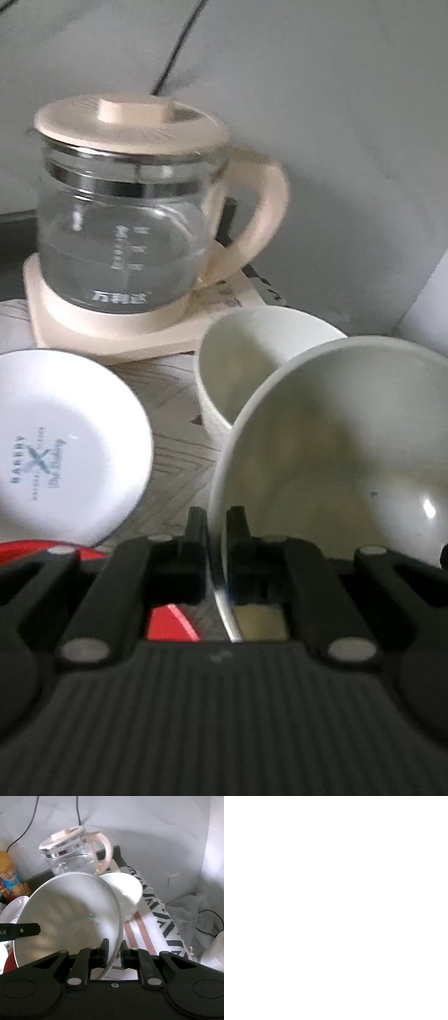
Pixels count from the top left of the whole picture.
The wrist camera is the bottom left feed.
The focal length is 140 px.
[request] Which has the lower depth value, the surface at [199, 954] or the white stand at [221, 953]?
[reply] white stand at [221, 953]
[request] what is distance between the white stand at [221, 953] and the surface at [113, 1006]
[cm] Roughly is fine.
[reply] 65
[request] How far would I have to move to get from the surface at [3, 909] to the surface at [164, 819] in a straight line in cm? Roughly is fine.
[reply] 83
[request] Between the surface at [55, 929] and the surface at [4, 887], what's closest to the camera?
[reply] surface at [55, 929]
